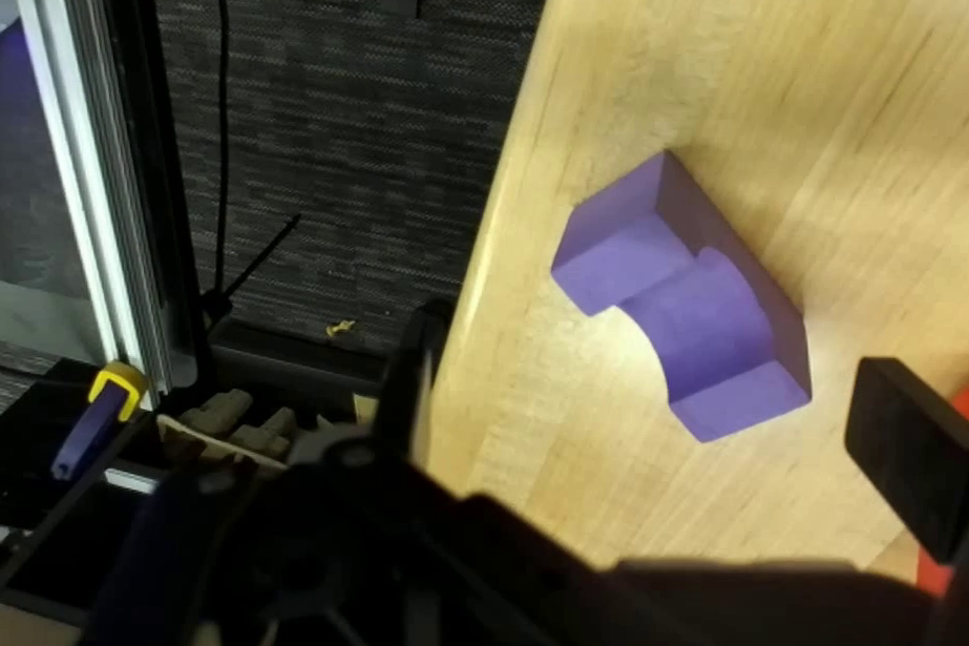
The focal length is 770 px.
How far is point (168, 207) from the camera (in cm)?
43.5
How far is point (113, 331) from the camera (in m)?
0.45
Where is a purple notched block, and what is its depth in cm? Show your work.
Location: (656, 257)
Edge pixels: (595, 194), (774, 416)
Apparent size = √((774 − 595)² + (416 − 194)²) = 285 px
Physical size ≈ 8.3 cm
Distance = focal length × physical size ÷ apparent size = 770 × 8.3 ÷ 285 = 22.4 cm
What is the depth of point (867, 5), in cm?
19.4
